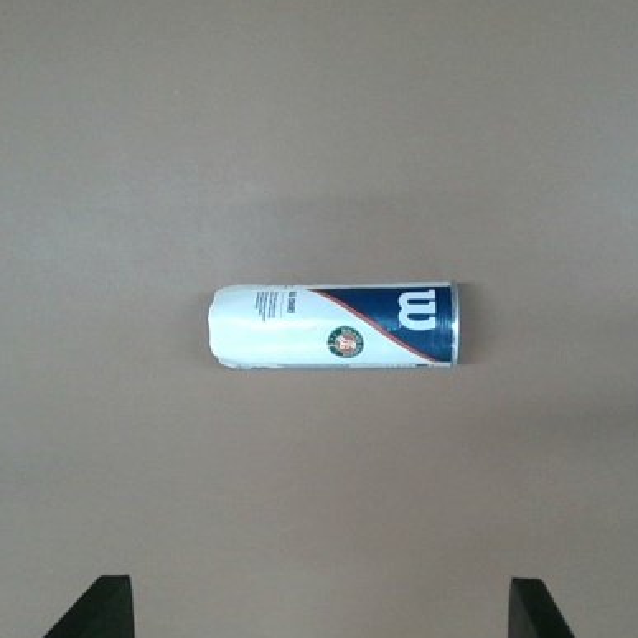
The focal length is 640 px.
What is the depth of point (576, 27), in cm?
54.7
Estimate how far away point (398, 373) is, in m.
0.604
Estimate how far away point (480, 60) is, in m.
0.555
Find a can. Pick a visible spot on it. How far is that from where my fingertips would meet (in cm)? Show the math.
Where the fingertips would meet: pixel (321, 612), depth: about 16.4 cm
Can: pixel (262, 323), depth: about 53.2 cm
Forward = object depth - fingertip depth = 53.2 - 16.4 = 36.8 cm
Right of the fingertips: about -7.1 cm
Down from the fingertips: about -10.2 cm
Straight-line distance = sqrt(forward^2 + right^2 + down^2) = sqrt(36.8^2 + (-7.1)^2 + (-10.2)^2) = 38.8 cm
